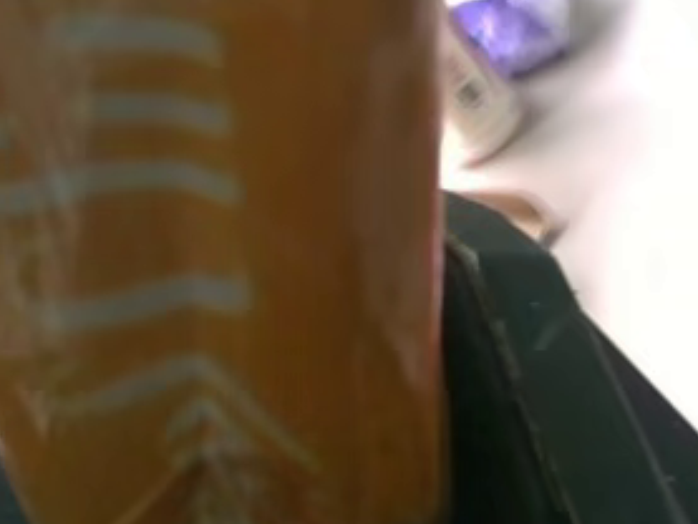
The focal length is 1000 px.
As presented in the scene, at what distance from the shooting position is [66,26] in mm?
59

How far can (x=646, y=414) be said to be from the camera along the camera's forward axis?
68 mm

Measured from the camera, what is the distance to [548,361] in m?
0.07

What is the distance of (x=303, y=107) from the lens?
6.5 cm

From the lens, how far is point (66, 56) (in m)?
0.06
